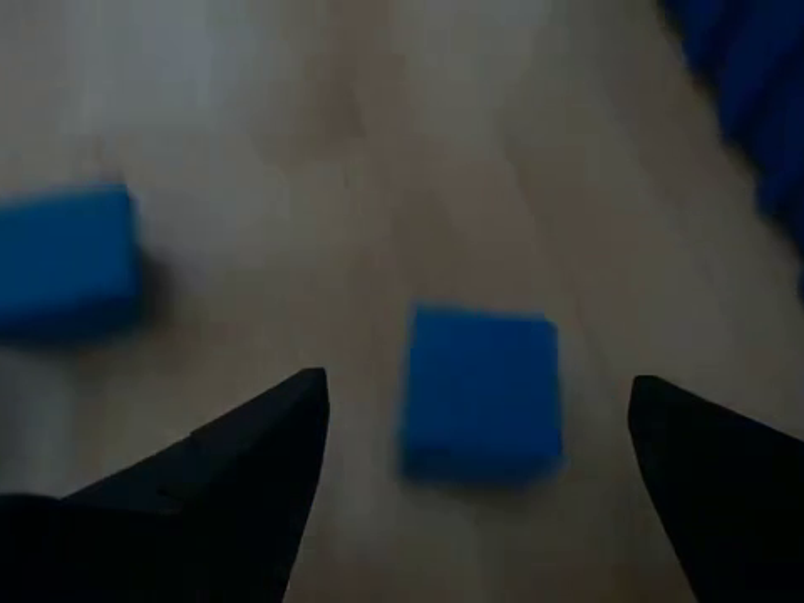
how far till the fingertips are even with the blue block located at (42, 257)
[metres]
Close to 0.020 m.
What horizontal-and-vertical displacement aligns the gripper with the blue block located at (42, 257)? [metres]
Move 0.097 m to the left and 0.023 m up to align with the blue block located at (42, 257).
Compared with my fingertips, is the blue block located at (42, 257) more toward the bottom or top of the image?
The blue block located at (42, 257) is nearer the top of the image than the fingertips.
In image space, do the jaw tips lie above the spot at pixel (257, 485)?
Yes.
